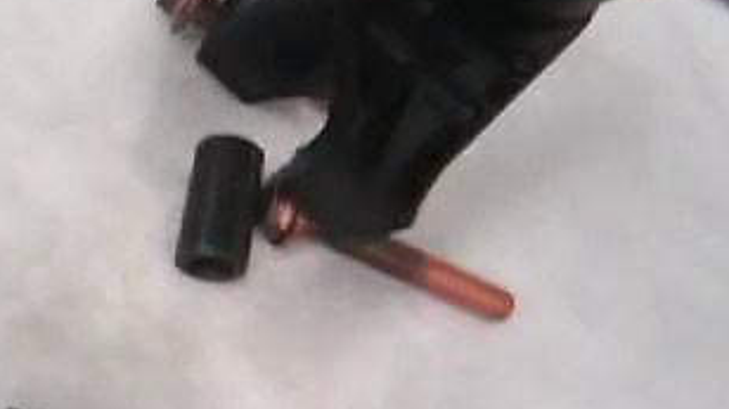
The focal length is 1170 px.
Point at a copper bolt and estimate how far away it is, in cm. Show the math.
Position in the image: (398, 261)
Edges: (265, 215), (514, 307)
Size in pixels = √((514 - 265)² + (307 - 215)²) = 265 px
Actual size ≈ 7.3 cm
Depth = focal length × actual size / size in pixels = 1170 × 7.3 / 265 = 32.2 cm
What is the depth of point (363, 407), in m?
0.292
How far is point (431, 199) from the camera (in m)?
0.327
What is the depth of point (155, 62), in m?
0.315
